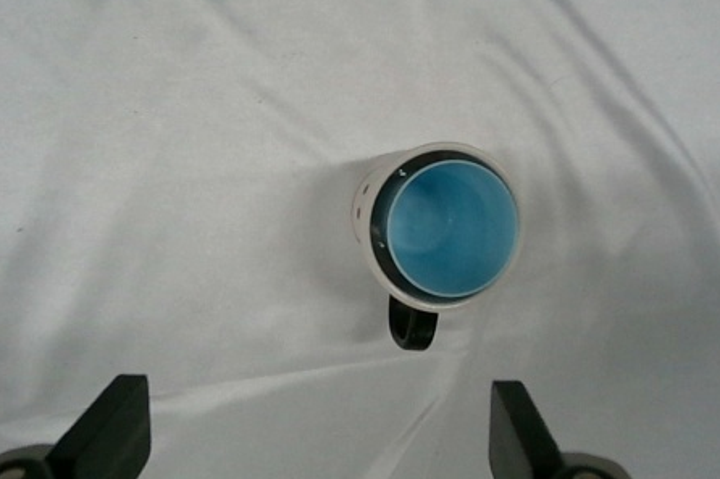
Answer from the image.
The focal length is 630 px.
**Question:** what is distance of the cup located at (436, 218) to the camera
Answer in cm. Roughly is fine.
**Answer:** 42 cm

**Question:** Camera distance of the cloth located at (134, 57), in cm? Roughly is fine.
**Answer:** 40 cm

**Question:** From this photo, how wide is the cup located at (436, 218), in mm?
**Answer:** 89 mm

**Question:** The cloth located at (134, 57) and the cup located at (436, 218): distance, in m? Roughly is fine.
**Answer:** 0.22 m

